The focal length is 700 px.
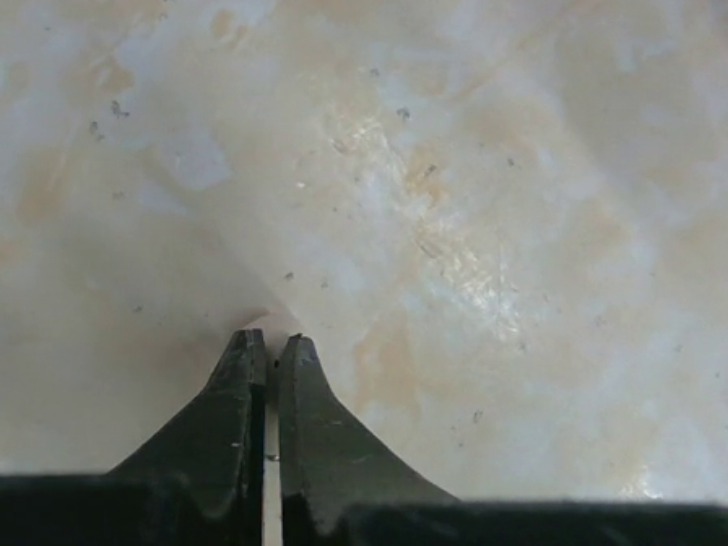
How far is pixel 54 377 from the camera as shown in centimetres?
15.1

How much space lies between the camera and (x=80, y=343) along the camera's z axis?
0.152m

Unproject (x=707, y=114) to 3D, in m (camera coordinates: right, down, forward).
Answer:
(0.090, -0.042, 0.199)

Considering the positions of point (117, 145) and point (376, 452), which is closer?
point (376, 452)

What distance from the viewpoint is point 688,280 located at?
201 mm

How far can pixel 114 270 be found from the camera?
15.3 centimetres

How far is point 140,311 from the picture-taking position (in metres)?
0.156

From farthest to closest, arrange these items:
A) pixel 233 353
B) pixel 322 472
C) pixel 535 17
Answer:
1. pixel 535 17
2. pixel 233 353
3. pixel 322 472

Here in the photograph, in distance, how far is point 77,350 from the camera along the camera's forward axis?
0.498ft

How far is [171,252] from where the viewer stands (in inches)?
6.17

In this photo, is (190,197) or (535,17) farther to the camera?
(535,17)

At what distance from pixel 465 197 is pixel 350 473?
11.1 centimetres

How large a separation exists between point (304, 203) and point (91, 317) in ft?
0.183

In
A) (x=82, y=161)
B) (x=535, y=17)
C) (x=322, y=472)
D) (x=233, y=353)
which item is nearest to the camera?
(x=322, y=472)

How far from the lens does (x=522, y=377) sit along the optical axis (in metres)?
0.187

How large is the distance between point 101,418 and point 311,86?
0.298 feet

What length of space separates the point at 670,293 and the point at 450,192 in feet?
0.225

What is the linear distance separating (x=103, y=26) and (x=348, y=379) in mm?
99

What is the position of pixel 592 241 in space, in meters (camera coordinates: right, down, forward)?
(0.058, -0.008, 0.191)

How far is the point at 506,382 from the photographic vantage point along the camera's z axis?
18.6 centimetres

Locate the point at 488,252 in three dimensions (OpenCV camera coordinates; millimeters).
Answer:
(30, -5, 182)

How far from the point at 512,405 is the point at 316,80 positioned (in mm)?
96

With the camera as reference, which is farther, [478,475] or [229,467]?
[478,475]
